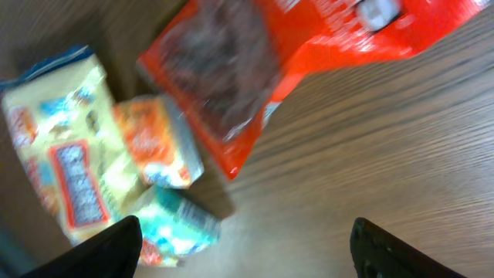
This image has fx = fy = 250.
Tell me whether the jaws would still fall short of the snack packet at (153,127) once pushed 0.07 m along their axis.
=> Yes.
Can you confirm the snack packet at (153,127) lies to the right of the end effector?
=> No.
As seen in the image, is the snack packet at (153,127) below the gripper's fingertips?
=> No.
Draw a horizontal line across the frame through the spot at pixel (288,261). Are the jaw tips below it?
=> No.
